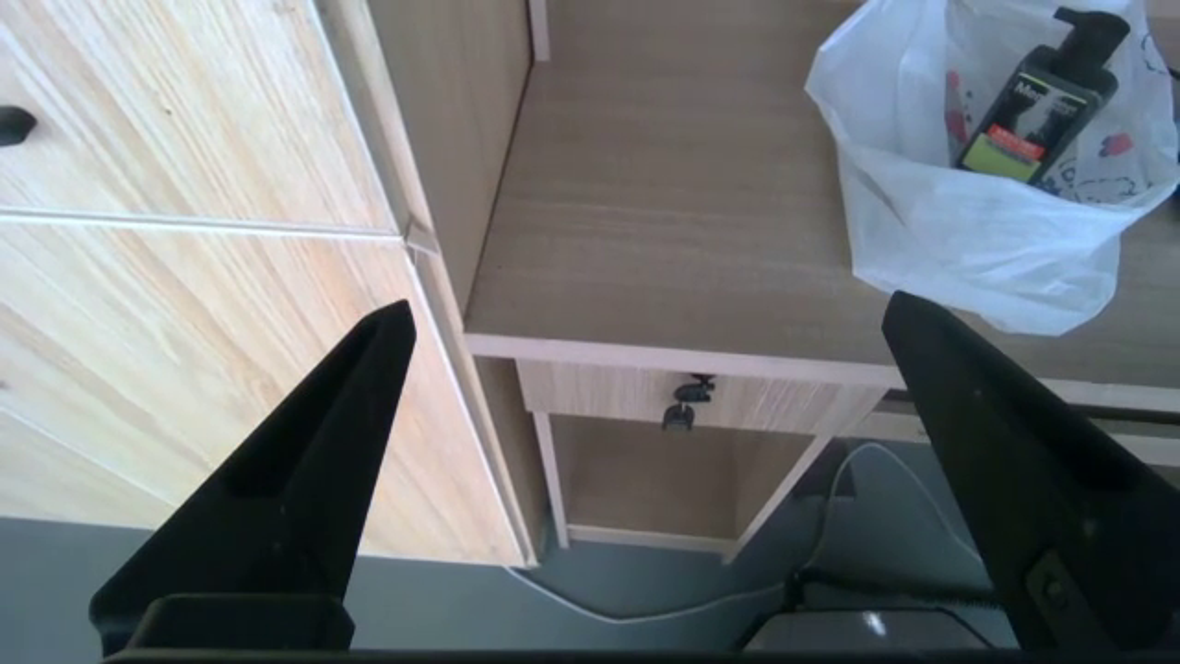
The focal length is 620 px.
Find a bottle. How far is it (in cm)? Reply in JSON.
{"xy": [1062, 83], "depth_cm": 41.5}
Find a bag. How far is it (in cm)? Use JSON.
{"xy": [992, 246], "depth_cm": 36.9}
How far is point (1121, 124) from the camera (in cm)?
43.0
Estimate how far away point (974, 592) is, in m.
0.971
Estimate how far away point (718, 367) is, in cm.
41.8
